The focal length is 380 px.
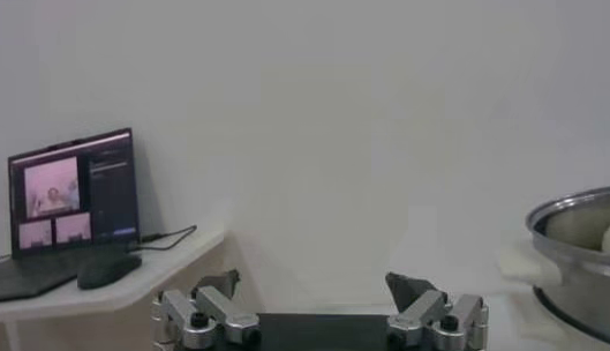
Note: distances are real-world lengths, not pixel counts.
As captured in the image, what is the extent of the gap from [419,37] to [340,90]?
0.169 m

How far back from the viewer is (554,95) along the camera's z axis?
2.172 feet

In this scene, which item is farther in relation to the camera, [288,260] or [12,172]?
[12,172]

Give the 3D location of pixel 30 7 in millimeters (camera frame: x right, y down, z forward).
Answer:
(-654, -399, 901)

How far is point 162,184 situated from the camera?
84.5 cm

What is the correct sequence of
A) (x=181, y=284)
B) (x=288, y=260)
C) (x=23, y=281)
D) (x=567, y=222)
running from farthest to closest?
1. (x=181, y=284)
2. (x=288, y=260)
3. (x=23, y=281)
4. (x=567, y=222)

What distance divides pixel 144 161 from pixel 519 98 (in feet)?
2.515

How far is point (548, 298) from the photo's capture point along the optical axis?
361 millimetres

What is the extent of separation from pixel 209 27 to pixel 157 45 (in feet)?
0.422

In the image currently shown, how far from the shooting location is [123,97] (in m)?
0.858

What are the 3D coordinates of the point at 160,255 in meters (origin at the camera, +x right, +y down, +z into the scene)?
(-0.257, 0.143, 0.667)

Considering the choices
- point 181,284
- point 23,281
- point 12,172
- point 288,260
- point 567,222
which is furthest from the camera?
point 12,172

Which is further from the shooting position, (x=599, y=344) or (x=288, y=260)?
(x=288, y=260)

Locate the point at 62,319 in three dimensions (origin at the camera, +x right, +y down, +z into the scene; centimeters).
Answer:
(-60.5, 35.8, 91.7)

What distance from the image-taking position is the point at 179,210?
0.838 m

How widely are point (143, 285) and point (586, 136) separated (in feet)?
2.464

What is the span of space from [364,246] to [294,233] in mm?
144

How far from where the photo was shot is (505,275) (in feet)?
1.149

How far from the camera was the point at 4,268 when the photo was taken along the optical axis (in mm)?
778

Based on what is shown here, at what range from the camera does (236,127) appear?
798 millimetres

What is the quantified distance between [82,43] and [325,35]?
571mm

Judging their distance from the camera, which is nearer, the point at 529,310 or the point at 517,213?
the point at 529,310

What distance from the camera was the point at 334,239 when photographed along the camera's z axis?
0.760 metres
